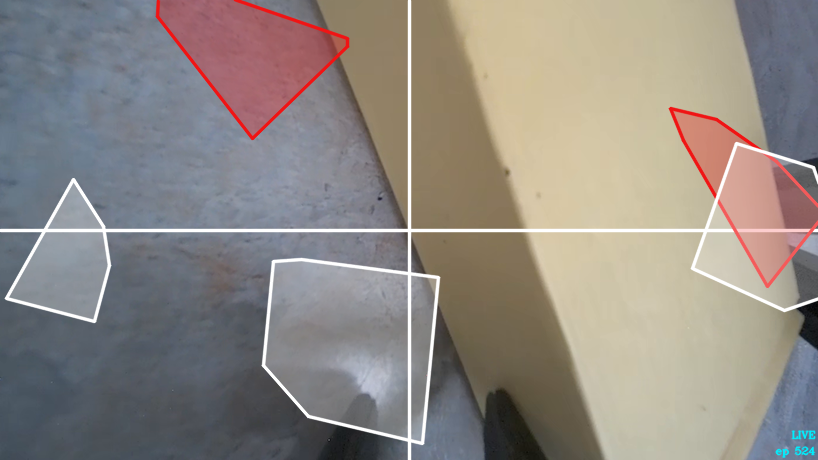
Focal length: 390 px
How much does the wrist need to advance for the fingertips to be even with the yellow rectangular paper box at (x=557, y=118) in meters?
0.011 m.
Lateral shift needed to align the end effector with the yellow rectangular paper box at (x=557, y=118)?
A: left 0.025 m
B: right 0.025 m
B
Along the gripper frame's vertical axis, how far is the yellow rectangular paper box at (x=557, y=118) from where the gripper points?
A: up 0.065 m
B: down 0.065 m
A
